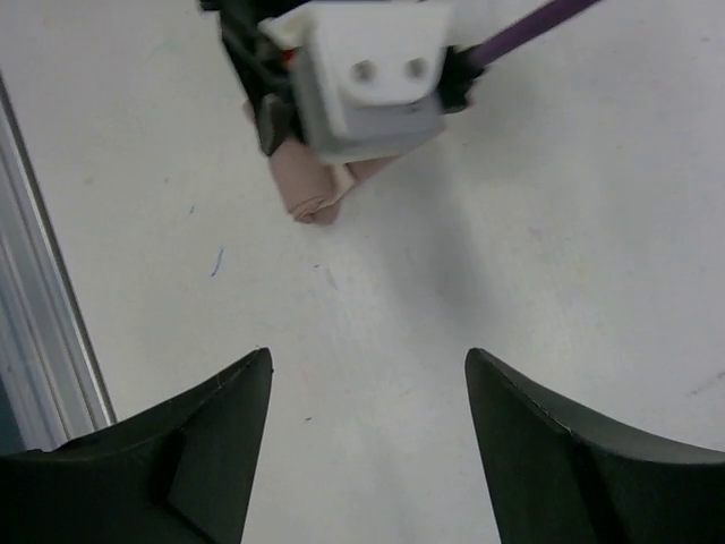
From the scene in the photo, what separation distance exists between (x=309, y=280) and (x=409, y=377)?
9.9 cm

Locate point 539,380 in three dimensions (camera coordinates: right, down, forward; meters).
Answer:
(0.111, 0.067, 0.293)

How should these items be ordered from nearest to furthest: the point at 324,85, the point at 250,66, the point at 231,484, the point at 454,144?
the point at 231,484 < the point at 324,85 < the point at 250,66 < the point at 454,144

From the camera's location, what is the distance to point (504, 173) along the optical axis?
28.9 cm

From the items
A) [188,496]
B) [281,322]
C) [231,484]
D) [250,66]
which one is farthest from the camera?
[281,322]

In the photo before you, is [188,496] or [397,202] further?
[397,202]

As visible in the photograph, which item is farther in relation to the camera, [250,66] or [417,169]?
[417,169]

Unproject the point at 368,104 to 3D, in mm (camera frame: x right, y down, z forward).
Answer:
(-1, -56, 143)

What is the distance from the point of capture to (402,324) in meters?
0.311

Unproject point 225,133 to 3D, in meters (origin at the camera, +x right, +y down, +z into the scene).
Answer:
(-0.108, -0.109, 0.330)

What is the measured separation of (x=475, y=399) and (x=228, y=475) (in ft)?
0.244

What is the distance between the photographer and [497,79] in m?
0.285

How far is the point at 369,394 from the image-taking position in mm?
319

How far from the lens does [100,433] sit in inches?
3.13

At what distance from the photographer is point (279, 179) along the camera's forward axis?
28.6cm

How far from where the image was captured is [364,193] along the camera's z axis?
1.018ft

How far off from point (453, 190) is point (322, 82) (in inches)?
6.68

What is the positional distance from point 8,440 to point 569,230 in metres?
0.492

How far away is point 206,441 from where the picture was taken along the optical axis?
9.1cm

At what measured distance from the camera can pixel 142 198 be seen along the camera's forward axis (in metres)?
0.349

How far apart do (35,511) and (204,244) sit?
309 mm

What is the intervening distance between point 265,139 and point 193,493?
0.216 m

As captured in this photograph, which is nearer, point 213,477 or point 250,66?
point 213,477
